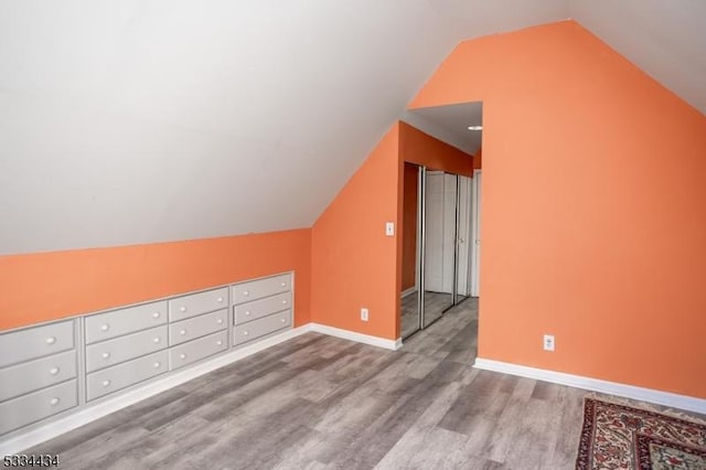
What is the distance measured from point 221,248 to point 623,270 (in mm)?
3117

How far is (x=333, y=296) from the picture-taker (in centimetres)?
447

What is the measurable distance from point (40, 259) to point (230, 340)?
1.64 metres

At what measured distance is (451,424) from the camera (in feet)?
8.89

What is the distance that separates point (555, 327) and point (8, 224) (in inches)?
142

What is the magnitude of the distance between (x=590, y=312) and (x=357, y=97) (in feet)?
7.86

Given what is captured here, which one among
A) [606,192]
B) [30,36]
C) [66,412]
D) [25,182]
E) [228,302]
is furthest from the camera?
[228,302]

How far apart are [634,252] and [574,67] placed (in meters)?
1.42

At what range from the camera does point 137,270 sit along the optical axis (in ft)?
9.76

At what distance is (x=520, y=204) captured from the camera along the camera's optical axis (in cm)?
343

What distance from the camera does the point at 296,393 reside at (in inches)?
123

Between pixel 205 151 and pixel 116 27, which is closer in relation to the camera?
pixel 116 27

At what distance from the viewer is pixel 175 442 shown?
247cm

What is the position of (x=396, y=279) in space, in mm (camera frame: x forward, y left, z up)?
(4066, -415, -425)

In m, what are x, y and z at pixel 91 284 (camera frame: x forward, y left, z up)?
(2.71, 1.66, -0.31)

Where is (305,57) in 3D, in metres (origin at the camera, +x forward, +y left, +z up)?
(2.59, 0.29, 1.07)

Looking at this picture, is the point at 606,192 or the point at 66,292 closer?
the point at 66,292

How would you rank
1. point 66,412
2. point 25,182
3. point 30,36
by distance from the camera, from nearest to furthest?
1. point 30,36
2. point 25,182
3. point 66,412

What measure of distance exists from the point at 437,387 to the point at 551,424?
2.68 feet

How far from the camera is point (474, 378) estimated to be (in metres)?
3.42

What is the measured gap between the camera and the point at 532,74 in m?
3.35

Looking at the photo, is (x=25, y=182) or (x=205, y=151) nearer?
(x=25, y=182)

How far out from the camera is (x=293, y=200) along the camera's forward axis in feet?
12.9
